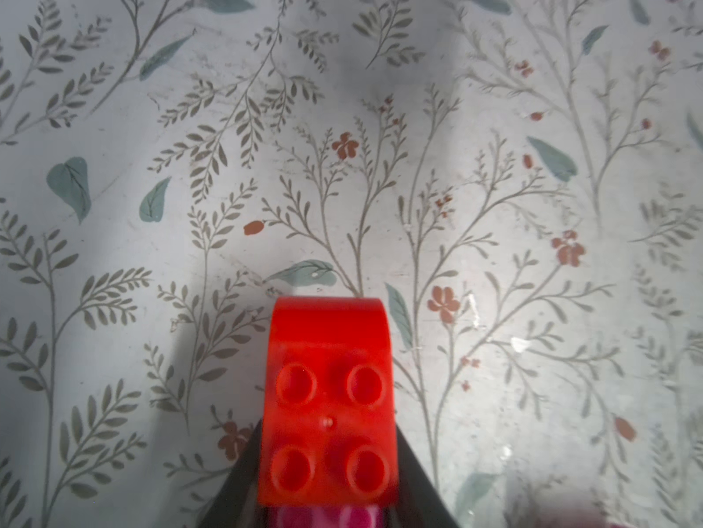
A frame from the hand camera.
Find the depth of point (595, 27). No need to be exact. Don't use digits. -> twenty-one centimetres
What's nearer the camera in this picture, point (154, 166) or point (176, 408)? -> point (176, 408)
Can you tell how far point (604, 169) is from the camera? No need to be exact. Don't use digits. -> eighteen centimetres
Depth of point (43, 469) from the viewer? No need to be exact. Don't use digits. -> ten centimetres
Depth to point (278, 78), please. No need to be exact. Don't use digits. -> sixteen centimetres
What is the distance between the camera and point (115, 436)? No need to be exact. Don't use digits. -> eleven centimetres
